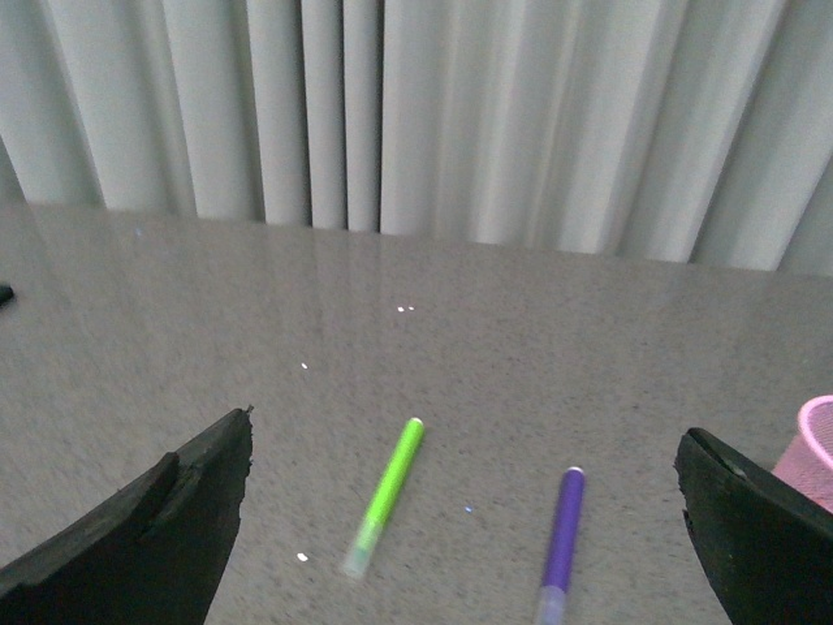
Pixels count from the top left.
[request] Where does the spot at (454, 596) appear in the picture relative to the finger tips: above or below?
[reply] below
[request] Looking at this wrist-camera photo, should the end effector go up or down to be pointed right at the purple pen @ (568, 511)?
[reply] down
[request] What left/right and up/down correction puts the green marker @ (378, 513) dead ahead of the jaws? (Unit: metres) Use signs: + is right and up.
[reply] (-0.032, -0.195)
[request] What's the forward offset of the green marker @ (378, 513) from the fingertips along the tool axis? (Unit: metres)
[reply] 0.141
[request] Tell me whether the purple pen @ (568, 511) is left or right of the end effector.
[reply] right
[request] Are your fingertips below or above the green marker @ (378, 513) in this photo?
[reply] above
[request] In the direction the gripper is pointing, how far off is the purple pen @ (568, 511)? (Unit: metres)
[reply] 0.145
